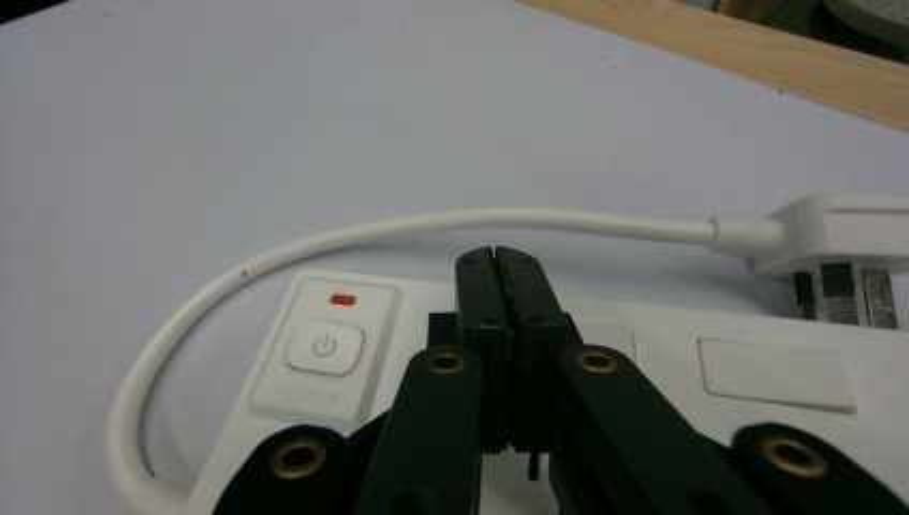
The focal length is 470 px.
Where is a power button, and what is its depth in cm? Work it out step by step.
Pixel: (326, 344)
Edges: (290, 343), (358, 353)
Size in pixels = √((358 − 290)² + (353 − 343)²) = 69 px
Physical size ≈ 1.7 cm
Distance from the camera = focal length × physical size ÷ size in pixels = 470 × 1.7 ÷ 69 = 11.6 cm
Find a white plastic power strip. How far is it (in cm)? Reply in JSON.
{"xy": [747, 370], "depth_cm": 10.3}
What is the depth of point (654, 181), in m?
0.177
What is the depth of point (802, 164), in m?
0.176
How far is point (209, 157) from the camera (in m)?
0.207
